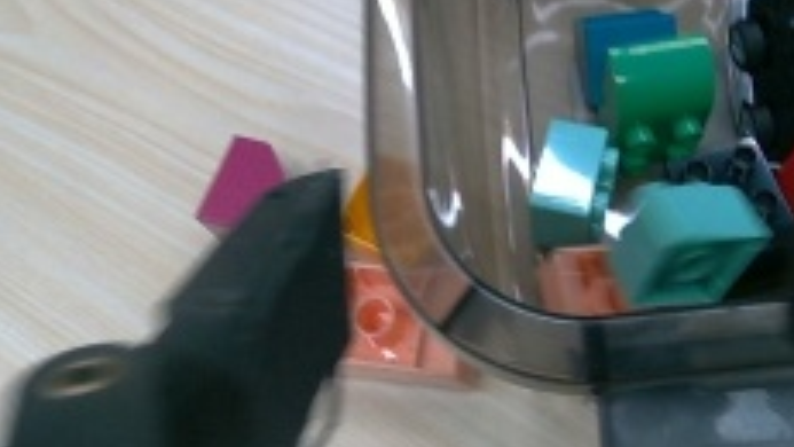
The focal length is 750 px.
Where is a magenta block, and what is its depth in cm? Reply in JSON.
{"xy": [249, 173], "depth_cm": 24.5}
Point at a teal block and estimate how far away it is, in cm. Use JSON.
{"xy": [572, 180], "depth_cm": 23.1}
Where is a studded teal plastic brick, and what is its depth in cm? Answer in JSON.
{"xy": [658, 94], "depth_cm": 23.0}
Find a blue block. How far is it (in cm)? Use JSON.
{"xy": [613, 29], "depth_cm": 25.9}
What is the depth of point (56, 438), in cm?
5.6
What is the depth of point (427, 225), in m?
0.128
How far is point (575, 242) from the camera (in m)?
0.239
